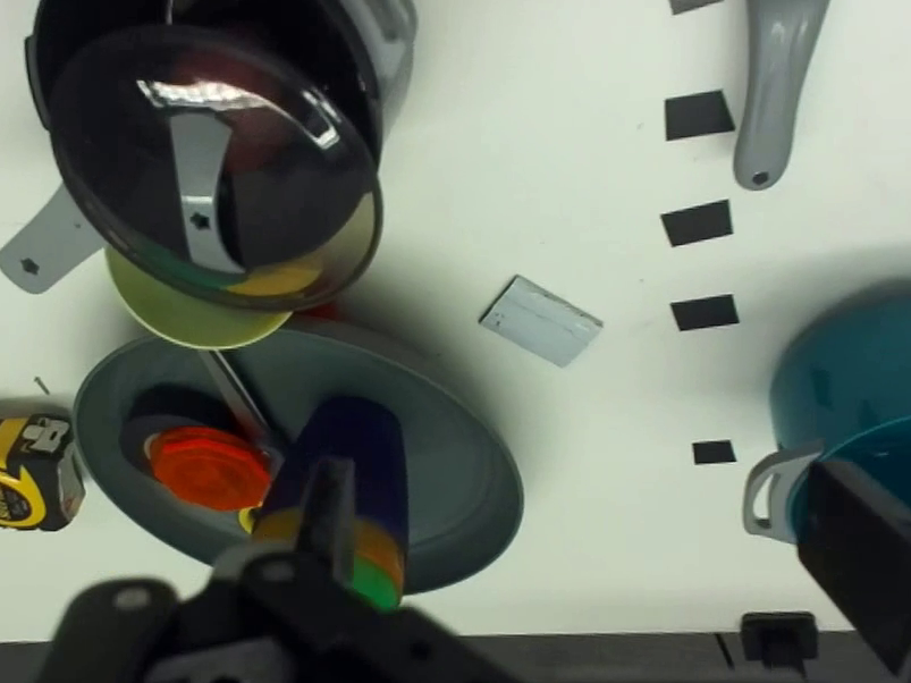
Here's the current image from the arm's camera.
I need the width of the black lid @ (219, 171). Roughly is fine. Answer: 4 inches
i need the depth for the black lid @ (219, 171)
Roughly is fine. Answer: 10 inches
